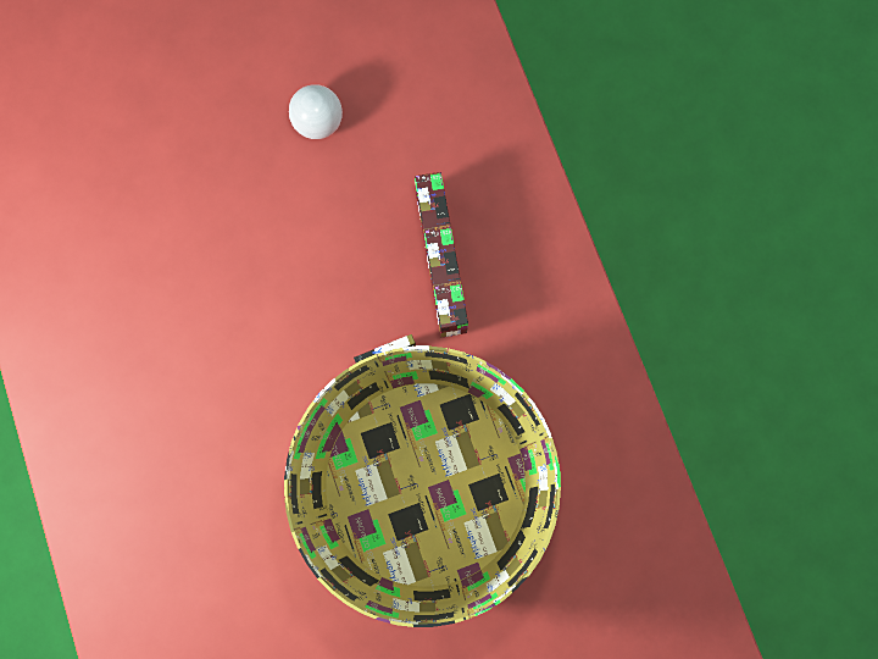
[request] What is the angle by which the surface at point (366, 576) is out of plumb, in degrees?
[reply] Roughly 11°
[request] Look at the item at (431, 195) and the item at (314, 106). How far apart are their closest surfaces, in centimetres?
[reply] Roughly 11 centimetres
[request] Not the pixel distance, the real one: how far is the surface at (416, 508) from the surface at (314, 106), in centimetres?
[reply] Roughly 43 centimetres
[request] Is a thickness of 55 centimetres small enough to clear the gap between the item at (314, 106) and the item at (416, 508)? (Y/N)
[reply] N
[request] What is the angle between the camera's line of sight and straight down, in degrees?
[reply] Roughly 10°
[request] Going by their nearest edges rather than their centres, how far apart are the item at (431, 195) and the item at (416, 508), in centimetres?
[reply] Roughly 4 centimetres
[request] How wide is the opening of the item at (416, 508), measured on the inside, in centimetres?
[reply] Roughly 23 centimetres
